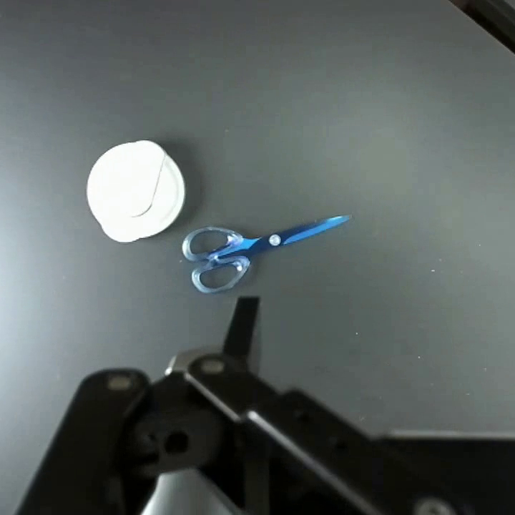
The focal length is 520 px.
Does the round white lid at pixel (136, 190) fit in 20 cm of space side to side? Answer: Yes
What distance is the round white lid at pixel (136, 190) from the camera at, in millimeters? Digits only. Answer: 479
